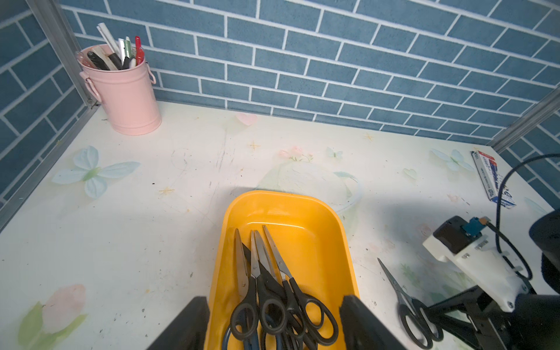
(1) How far left/right must the TCP travel to sit in line with the yellow storage box near (288,211) in centimetres? No need to be exact. Number only. Positive means right.
Solution: 2
(2) Still short of the yellow storage box near (288,211) after the jaws advance 30 centimetres straight ahead? Reply YES or NO.
Solution: NO
(3) how much further forward from the jaw tips to the pink pen cup near (127,97)
I need it in centimetres. No need to be exact. Number only.
Solution: 32
